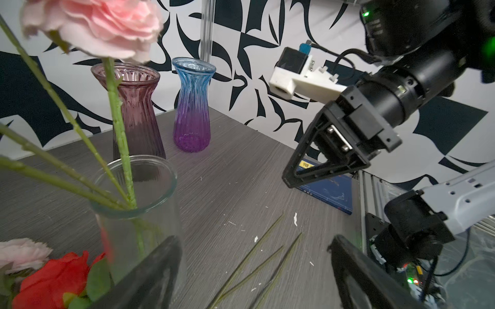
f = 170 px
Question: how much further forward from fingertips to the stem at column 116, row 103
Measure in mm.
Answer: 71 mm

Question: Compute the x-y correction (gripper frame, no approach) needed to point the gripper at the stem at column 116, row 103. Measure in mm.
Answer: 103 mm left; 57 mm up

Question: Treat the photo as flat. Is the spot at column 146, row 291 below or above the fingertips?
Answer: below

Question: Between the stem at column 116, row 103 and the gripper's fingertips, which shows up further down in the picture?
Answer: the gripper's fingertips

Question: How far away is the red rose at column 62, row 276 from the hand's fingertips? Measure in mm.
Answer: 260 mm

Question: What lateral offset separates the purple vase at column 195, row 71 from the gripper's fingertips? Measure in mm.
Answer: 129 mm left

